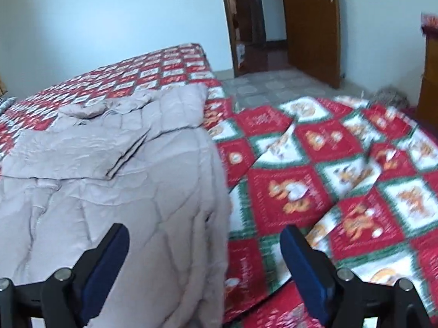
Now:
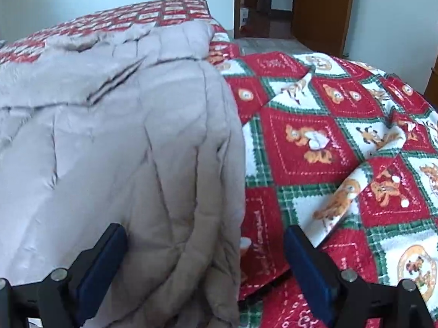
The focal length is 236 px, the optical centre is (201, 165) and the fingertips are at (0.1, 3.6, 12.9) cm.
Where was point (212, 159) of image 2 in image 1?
[203, 227]
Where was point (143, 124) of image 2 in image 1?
[153, 197]
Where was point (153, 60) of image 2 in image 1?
[156, 132]
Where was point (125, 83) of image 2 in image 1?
[135, 156]
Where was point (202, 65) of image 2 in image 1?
[198, 135]
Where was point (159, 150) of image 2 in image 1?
[166, 221]
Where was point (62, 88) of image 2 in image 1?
[82, 163]
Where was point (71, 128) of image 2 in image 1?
[95, 200]
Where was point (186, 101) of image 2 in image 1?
[184, 176]
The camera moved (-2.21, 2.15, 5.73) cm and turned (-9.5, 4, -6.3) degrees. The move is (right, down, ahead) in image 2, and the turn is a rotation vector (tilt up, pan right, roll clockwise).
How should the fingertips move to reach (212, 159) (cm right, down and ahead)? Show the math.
Same point in image 1: (203, 227)
Lens distortion: small
With the camera's turn undone = (203, 227) rotated by (9.5, -4, 6.3) degrees = (182, 186)
Shift in x = 182 - 212 = -30 px
Pixels from centre = 182 - 201 = -19 px
Depth = (focal length · move right - pixels from centre · move ahead) / shift = (236 · (-2.21) - (-19) · 5.73) / (-30) = (-521.56 - (-108.87)) / (-30) = -412.69 / (-30) = 13.8 cm
Right of the camera = (x - centre x) · depth / focal length = (212 - 201) · 13.8 / 236 = 0.6 cm
Down from the camera = (y - centre y) · depth / focal length = (159 - 165) · 13.8 / 236 = -0.4 cm
From the fingertips = (right, down, depth) - fingertips = (0.6, -0.4, 13.8) - (0.1, 3.6, 12.9) = (0.5, -4.0, 0.9) cm
Between the fingers? no
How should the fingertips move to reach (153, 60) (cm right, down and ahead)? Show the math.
Same point in image 1: (156, 132)
Lens distortion: too large to triangulate
Depth by eye ≈ 30.2 cm
Right of the camera ≈ -6.8 cm
Down from the camera ≈ -14.7 cm
From the fingertips = (right, down, depth) - fingertips = (-6.8, -14.7, 30.2) - (0.1, 3.6, 12.9) = (-6.9, -18.3, 17.3) cm
Between the fingers? no
